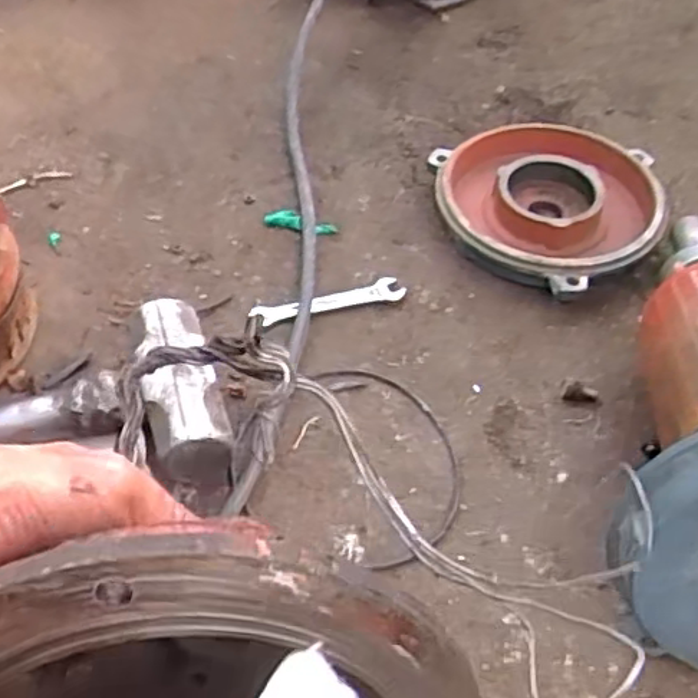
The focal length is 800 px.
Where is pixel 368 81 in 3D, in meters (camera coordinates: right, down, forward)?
(0.019, -0.261, 0.778)

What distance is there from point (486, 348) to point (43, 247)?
0.360m

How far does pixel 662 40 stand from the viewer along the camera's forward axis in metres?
0.817

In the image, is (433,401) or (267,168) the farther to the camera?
(267,168)

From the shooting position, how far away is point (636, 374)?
1.851 feet

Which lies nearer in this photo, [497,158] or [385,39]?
[497,158]

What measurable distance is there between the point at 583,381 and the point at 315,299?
8.04 inches

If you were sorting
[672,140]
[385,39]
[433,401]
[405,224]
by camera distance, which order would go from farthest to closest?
[385,39] > [672,140] > [405,224] > [433,401]

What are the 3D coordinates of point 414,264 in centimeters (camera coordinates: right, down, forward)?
(5.2, -6.7, 63.5)

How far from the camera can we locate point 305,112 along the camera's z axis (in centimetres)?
74.6

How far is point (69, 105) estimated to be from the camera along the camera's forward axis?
0.756 m

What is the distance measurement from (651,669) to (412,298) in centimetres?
29.9

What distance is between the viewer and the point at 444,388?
1.848 ft

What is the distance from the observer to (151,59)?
31.22 inches

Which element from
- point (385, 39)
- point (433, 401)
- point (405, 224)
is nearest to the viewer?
point (433, 401)

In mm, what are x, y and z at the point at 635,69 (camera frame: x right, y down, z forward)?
(282, -275, 793)

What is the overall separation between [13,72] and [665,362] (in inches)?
26.41

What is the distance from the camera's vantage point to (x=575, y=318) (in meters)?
0.602

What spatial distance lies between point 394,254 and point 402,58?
25.8cm

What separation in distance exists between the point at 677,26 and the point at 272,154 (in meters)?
0.454

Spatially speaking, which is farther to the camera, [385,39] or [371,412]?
[385,39]

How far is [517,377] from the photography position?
0.568 m

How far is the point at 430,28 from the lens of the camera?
822mm
